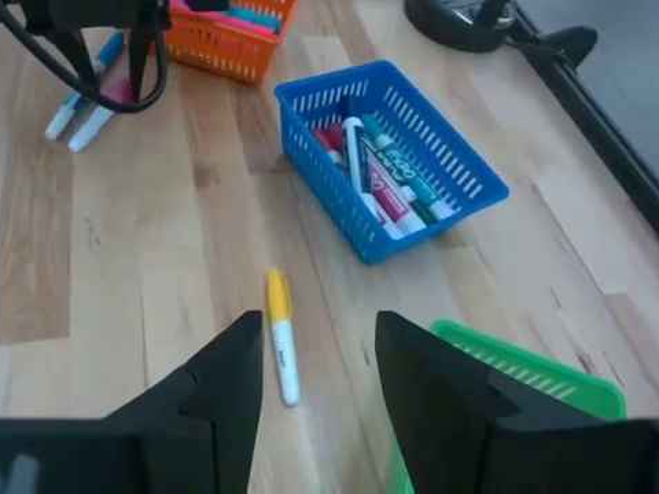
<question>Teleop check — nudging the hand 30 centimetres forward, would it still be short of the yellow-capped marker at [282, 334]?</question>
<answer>no</answer>
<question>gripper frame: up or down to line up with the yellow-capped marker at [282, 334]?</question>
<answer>down</answer>
